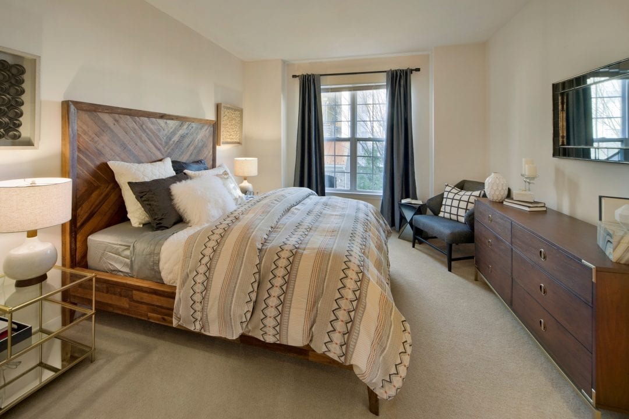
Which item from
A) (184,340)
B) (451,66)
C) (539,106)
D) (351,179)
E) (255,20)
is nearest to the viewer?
(184,340)

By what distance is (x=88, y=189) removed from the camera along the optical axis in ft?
7.25

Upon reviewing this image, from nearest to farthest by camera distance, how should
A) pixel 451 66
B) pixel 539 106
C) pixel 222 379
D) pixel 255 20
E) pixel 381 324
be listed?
pixel 381 324, pixel 222 379, pixel 539 106, pixel 255 20, pixel 451 66

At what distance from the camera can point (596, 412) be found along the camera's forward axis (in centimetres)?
133

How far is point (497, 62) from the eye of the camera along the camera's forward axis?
359 centimetres

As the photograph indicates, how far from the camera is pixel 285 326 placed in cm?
155

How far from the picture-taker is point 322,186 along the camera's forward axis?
4816 mm

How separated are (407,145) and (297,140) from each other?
165 centimetres

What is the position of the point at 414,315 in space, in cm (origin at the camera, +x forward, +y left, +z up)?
(232, -77, -81)

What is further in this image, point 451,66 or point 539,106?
point 451,66

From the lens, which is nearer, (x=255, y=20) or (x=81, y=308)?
(x=81, y=308)

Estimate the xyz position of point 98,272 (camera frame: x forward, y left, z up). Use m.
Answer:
(2.11, 1.50, -0.43)

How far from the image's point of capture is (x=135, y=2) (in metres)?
2.69

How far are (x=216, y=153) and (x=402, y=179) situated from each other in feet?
8.69

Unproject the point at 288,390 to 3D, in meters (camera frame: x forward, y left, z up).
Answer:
(1.60, 0.14, -0.95)

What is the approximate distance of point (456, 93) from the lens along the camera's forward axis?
406cm

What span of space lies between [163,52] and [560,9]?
11.4 feet

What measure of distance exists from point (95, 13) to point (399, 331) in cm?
307

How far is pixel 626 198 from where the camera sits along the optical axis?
1.73 m

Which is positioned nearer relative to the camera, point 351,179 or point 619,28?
point 619,28

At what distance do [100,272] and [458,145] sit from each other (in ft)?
13.7

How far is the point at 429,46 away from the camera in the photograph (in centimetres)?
403

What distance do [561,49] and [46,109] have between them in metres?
3.75
